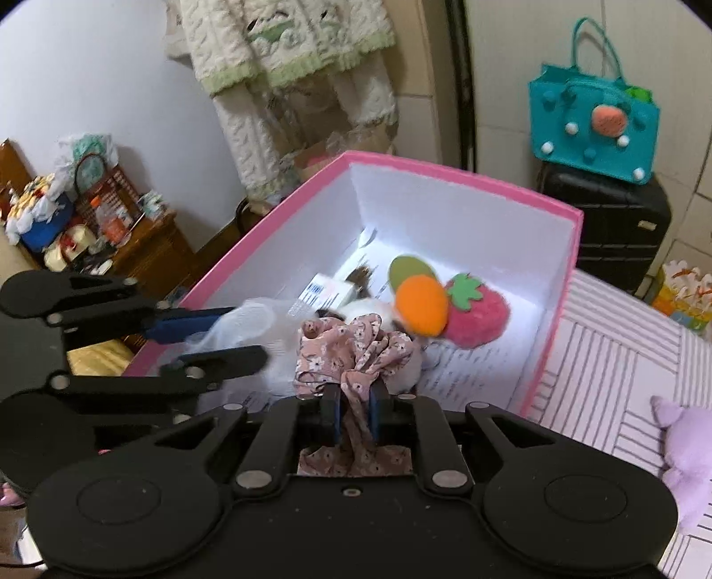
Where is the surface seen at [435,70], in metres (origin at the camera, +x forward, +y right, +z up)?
(0.813, 0.266, 0.746)

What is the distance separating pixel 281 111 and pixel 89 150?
0.775m

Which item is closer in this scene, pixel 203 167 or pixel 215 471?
pixel 215 471

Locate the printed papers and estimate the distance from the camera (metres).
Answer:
(467,374), 0.241 metres

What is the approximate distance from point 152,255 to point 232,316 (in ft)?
2.869

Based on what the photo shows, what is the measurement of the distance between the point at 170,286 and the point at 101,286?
0.898m

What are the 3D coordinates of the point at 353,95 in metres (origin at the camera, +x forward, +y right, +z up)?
(0.903, 0.011, 0.683)

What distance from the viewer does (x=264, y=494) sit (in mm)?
52

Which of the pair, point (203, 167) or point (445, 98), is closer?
point (445, 98)

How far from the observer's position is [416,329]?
22.0 cm

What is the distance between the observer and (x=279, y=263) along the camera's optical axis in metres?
0.257

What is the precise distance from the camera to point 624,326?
8.98 inches

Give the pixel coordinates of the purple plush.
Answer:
(688, 454)

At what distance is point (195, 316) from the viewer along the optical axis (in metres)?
0.162

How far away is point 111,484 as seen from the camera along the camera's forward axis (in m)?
0.045

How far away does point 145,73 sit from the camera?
0.804 metres

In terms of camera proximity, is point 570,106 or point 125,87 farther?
point 125,87

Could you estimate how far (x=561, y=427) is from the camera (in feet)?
0.656

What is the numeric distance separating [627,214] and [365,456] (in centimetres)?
77.9
